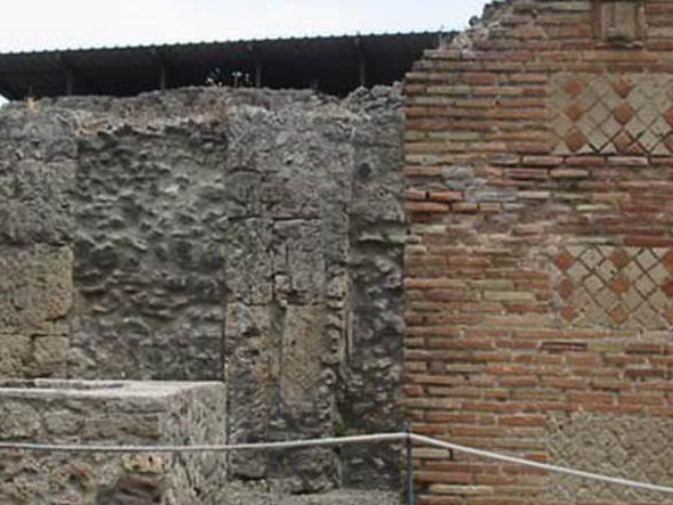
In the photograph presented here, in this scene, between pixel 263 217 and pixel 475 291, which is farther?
pixel 263 217

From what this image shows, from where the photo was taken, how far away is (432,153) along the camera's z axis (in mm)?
5019

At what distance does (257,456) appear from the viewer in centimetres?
809

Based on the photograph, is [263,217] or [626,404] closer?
[626,404]

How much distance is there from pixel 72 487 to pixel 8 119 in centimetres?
386

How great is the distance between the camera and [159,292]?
8460 mm

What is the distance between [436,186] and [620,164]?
801mm

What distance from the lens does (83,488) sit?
5.60 m

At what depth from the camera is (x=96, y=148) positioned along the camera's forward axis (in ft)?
28.3

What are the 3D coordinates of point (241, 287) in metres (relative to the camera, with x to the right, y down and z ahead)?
(-0.69, 0.26, 8.33)

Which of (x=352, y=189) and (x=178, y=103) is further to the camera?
(x=178, y=103)

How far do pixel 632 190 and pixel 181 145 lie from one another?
4.43 meters

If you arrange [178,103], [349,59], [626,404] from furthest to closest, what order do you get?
1. [349,59]
2. [178,103]
3. [626,404]

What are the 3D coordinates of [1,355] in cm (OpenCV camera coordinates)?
(-250, 76, 847)

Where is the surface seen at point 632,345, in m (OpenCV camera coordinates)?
(1.28, 0.40, 4.90)

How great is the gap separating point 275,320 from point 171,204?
1.19 meters

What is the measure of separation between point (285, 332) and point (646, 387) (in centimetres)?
379

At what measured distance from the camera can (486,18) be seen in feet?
17.5

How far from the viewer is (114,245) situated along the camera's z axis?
852cm

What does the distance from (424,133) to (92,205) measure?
4.20 meters

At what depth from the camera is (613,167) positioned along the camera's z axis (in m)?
4.96

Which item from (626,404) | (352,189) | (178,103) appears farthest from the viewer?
(178,103)

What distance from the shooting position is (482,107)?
5006mm
